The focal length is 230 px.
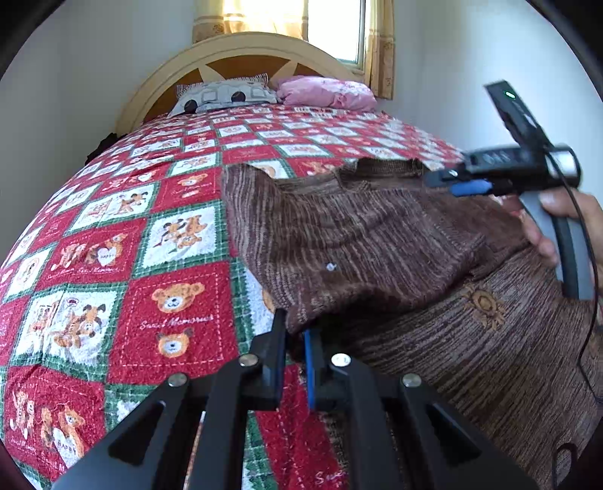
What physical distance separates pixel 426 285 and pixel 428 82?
230.8 centimetres

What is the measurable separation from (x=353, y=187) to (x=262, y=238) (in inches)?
6.14

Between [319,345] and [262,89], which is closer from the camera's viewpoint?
[319,345]

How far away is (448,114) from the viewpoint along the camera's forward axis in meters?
1.35

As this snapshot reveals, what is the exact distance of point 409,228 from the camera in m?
0.20

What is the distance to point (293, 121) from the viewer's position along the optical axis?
65.4 centimetres

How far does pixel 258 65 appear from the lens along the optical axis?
3.627 feet

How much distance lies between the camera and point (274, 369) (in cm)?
7.4

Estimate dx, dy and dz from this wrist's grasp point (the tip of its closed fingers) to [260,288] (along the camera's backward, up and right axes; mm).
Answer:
(-28, 13, -23)

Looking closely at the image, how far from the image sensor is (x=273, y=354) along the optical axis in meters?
0.08

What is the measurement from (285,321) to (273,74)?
1638 millimetres

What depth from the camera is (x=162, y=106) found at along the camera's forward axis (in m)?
1.08

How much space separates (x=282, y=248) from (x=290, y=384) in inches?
3.56

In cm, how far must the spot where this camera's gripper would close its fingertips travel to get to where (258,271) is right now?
3.8

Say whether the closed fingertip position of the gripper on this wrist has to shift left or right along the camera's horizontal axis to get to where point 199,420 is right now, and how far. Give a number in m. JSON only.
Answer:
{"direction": "left", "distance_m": 0.033}

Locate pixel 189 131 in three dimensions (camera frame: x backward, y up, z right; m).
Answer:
(-0.595, 0.394, -0.329)

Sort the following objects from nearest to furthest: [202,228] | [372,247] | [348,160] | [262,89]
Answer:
[372,247] < [202,228] < [348,160] < [262,89]

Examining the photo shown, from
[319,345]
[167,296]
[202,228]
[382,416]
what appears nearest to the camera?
[382,416]

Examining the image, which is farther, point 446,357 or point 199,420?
point 446,357

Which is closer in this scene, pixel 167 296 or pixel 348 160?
pixel 167 296

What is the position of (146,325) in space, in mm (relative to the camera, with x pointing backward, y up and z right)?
(-128, -47, -100)

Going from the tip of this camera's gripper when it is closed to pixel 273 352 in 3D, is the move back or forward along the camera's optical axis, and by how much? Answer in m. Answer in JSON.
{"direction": "back", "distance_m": 0.047}

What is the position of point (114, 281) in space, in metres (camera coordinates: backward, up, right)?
(-0.154, -0.022, -0.156)

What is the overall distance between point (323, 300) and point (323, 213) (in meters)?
0.12

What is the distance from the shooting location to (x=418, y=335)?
12.6cm

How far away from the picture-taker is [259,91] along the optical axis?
3.360 ft

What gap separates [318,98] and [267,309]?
126.5cm
